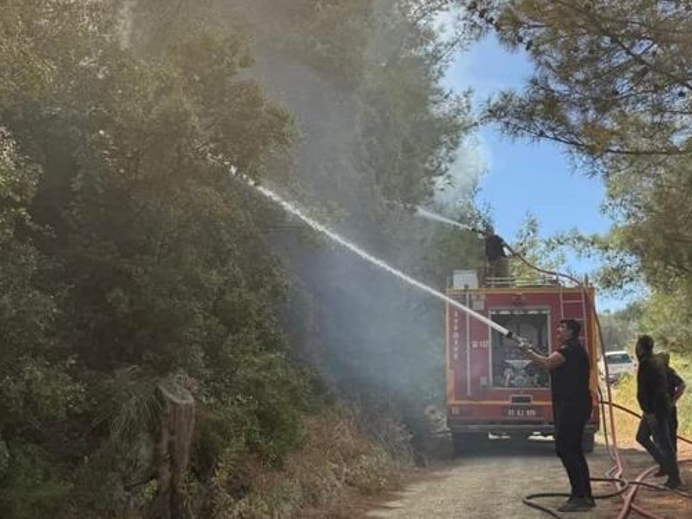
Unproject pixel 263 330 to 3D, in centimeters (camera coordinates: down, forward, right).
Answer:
(79, 931, -92)

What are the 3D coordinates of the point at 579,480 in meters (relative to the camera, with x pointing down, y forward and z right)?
(1.97, 7.29, 2.08)

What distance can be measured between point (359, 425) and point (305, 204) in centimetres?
340

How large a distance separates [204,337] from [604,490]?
15.2 ft

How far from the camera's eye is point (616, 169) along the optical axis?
916 cm

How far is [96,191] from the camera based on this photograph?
6.47m

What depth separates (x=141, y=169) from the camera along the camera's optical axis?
6.67 m

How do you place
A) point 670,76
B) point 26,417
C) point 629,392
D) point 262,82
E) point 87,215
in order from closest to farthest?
1. point 26,417
2. point 87,215
3. point 670,76
4. point 262,82
5. point 629,392

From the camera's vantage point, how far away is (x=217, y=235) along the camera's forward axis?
7.70 metres

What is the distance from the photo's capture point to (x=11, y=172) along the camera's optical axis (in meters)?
4.82

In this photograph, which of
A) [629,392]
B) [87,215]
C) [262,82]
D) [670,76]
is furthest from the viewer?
[629,392]

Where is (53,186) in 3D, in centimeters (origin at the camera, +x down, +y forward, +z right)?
(-57, 655, -229)

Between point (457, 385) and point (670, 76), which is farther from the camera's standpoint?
point (457, 385)

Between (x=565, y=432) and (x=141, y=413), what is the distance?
12.1 ft

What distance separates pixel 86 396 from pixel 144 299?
0.97 meters

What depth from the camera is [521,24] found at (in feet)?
26.8

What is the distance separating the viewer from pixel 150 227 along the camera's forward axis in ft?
22.0

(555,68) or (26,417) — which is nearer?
(26,417)

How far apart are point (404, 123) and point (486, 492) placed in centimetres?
940

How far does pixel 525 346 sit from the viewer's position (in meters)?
7.52

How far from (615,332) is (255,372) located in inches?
2024

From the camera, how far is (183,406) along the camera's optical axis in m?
5.90

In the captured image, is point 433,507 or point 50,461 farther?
point 433,507
